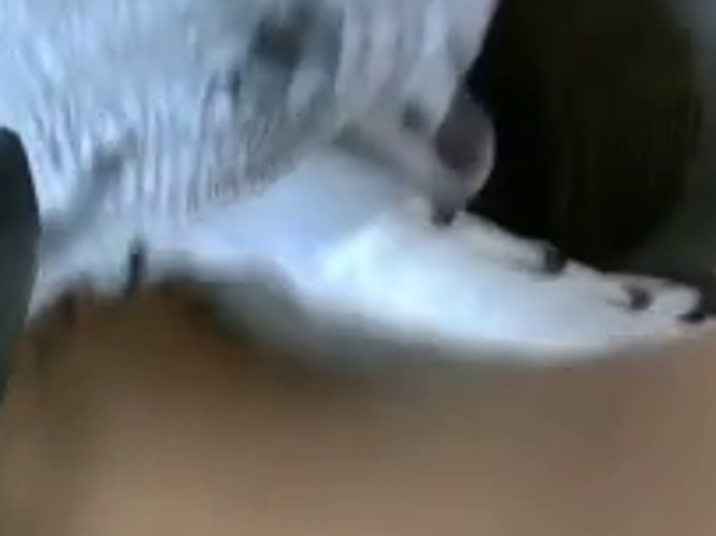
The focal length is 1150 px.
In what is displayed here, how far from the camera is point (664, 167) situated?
0.741 metres

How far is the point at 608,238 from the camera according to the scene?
2.425 ft

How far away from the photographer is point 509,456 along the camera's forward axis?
0.785 m

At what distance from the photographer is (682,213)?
71.2cm

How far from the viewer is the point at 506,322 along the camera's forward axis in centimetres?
35.8

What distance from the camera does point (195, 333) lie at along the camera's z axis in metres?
0.721

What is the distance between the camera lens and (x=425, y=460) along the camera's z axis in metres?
0.764

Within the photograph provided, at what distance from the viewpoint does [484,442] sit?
782 millimetres

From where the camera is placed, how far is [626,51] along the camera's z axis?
73.7 centimetres
